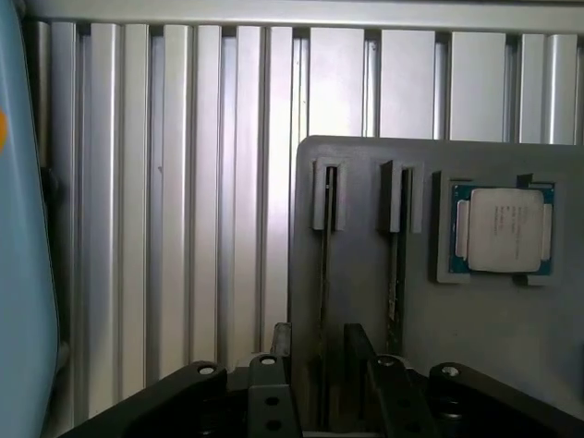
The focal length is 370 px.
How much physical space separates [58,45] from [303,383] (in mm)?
227

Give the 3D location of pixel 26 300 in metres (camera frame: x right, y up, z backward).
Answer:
(-0.121, -0.037, -0.163)

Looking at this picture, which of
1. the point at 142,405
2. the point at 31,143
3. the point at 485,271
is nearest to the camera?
the point at 142,405

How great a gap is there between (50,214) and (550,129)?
28.1cm

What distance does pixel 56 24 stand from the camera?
19.7 centimetres

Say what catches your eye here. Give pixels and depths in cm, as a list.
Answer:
- grey holder plate (365,311): 19.4 cm
- square silver processor (504,228): 18.1 cm

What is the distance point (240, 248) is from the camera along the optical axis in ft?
0.656

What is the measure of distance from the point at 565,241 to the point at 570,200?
0.022 meters

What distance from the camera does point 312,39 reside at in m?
0.200

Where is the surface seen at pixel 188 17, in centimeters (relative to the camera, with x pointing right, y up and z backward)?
(-5.7, 11.0, -19.8)

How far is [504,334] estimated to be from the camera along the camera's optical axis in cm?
19.5

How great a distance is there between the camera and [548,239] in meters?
0.183

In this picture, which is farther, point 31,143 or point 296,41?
point 296,41

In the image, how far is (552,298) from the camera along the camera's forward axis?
0.195 metres

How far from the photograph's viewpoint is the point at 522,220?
18.1 centimetres

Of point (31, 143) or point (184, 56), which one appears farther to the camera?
point (184, 56)

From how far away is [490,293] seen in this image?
195mm
